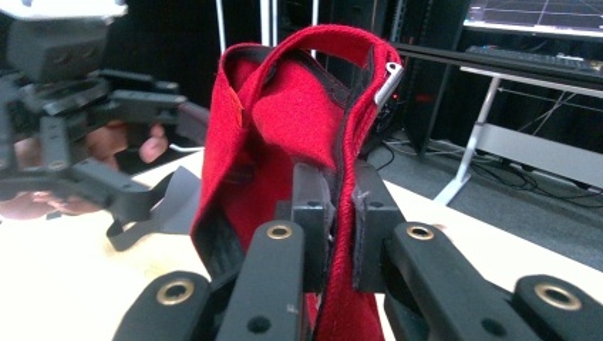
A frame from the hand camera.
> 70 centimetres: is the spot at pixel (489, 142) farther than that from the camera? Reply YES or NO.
YES.
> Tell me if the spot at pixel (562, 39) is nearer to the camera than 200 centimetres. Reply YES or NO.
YES.
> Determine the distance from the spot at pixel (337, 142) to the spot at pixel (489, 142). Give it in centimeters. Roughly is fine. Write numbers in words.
One hundred eighty-three centimetres.
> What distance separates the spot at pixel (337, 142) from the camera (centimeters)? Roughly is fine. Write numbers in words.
Ten centimetres.
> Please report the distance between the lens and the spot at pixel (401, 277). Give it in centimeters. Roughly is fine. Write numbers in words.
Seven centimetres.
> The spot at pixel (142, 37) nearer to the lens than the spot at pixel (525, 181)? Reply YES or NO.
YES.
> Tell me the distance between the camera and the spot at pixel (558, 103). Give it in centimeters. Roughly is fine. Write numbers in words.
One hundred fifty-eight centimetres.
